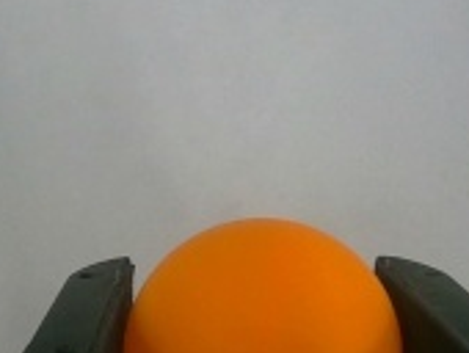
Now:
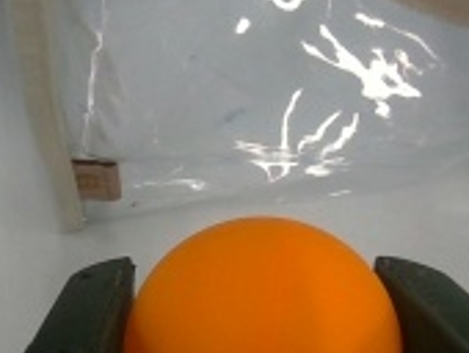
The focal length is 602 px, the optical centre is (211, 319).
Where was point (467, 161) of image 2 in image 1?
out of view
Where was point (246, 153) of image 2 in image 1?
out of view
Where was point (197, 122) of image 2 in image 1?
out of view
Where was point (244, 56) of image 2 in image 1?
out of view
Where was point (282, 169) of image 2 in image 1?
out of view
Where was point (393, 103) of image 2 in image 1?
out of view
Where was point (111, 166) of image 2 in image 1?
out of view
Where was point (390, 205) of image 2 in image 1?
out of view
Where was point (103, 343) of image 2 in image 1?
on the gripper
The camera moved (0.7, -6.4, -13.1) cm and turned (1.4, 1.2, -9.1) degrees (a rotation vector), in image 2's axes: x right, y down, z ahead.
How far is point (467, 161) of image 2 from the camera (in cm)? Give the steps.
Same point in image 1: out of view, so can't triangulate
Estimated depth ≈ 28.0 cm
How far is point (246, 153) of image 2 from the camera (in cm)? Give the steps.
Same point in image 1: out of view, so can't triangulate
Estimated depth ≈ 28.4 cm
